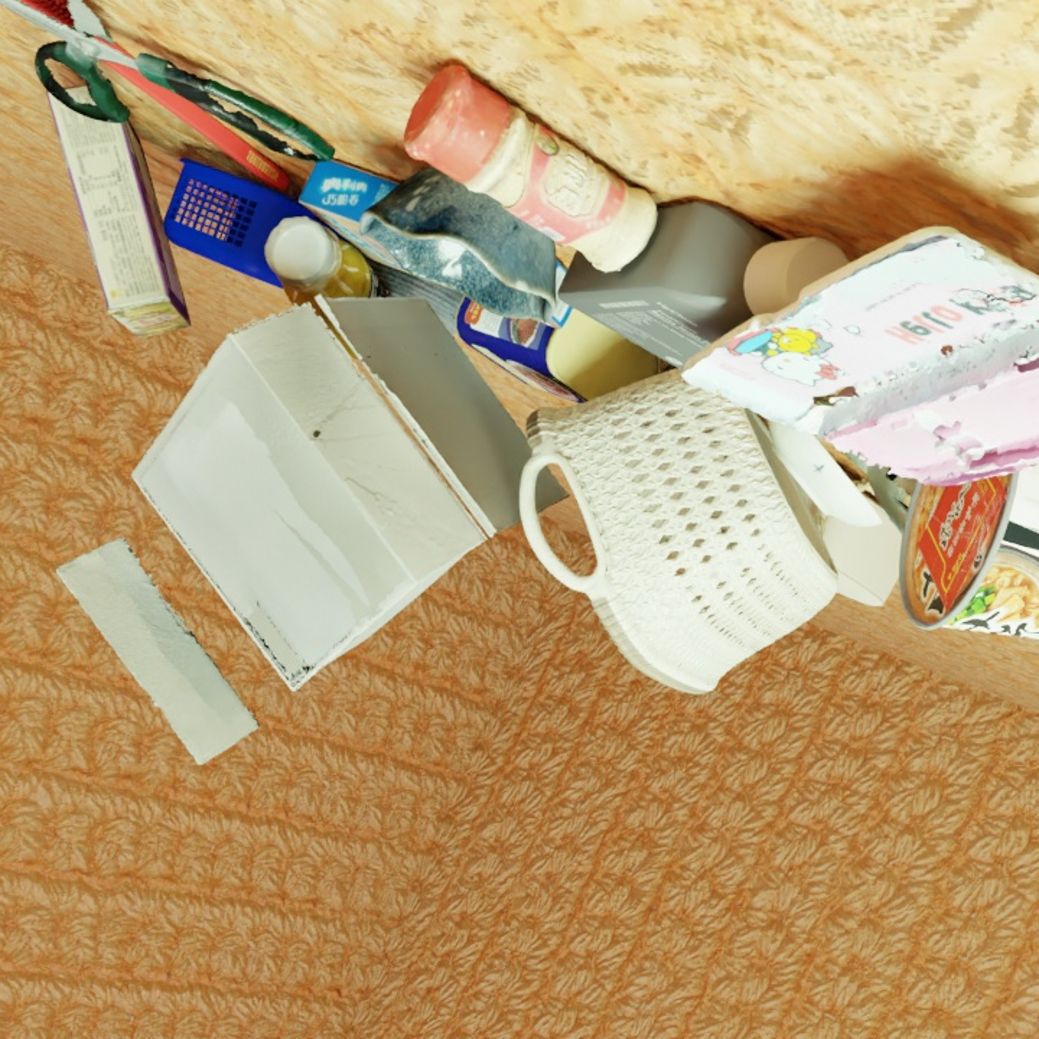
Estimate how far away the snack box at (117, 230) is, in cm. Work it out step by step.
Endpoints: (92, 118), (154, 334)
Actual size ~ 15.3 cm
Apparent size = sqrt((154 - 92)**2 + (334 - 118)**2) = 225 px
Focal length ~ 1320 px
Depth = focal length * actual size / apparent size = 1320 * 15.3 / 225 = 89.8 cm
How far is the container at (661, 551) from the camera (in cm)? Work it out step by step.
Endpoints: (538, 410), (727, 673)
Actual size ~ 21.1 cm
Apparent size = sqrt((727 - 538)**2 + (673 - 410)**2) = 324 px
Depth = focal length * actual size / apparent size = 1320 * 21.1 / 324 = 86.0 cm
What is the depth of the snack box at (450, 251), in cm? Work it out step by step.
Endpoints: (301, 193), (567, 308)
Actual size ~ 17.3 cm
Apparent size = sqrt((567 - 301)**2 + (308 - 193)**2) = 290 px
Depth = focal length * actual size / apparent size = 1320 * 17.3 / 290 = 78.7 cm
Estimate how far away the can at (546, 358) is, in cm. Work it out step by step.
Endpoints: (462, 300), (621, 387)
Actual size ~ 12.2 cm
Apparent size = sqrt((621 - 462)**2 + (387 - 300)**2) = 181 px
Depth = focal length * actual size / apparent size = 1320 * 12.2 / 181 = 89.0 cm
